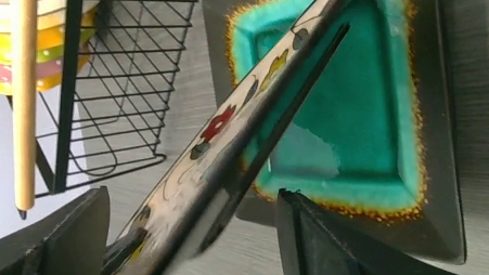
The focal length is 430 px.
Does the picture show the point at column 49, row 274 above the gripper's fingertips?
no
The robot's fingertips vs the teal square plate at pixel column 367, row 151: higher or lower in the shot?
lower
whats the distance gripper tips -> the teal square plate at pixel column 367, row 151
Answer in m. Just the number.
0.179
